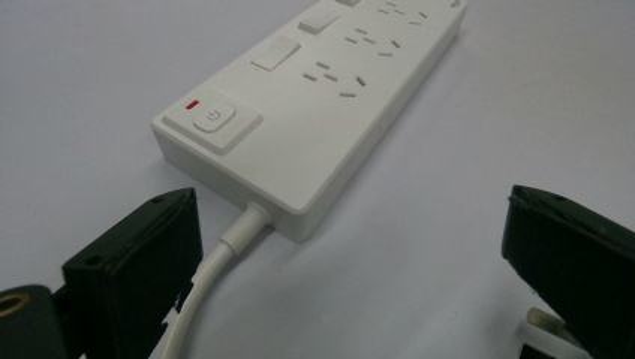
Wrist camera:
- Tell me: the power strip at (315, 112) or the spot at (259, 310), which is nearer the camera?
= spot at (259, 310)
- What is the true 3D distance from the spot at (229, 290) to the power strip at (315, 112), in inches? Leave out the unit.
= 3
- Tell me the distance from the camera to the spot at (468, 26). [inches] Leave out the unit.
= 10
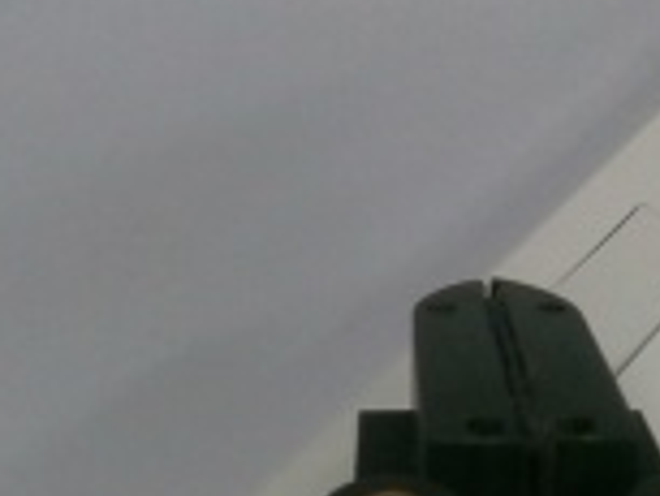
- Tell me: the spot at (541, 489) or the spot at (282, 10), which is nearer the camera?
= spot at (541, 489)
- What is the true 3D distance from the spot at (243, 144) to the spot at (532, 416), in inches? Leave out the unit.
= 4
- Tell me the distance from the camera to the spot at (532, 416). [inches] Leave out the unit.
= 3
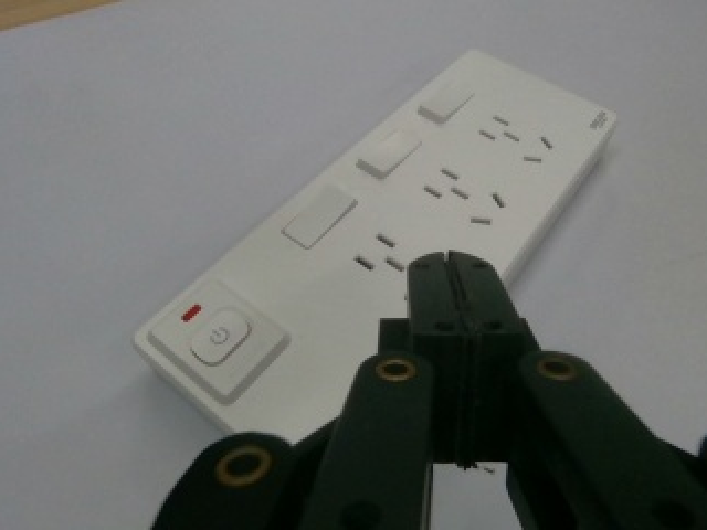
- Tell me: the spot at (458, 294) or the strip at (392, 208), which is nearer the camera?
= spot at (458, 294)
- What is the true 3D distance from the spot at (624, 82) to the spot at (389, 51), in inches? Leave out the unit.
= 6
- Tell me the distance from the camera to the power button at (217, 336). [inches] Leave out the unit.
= 6
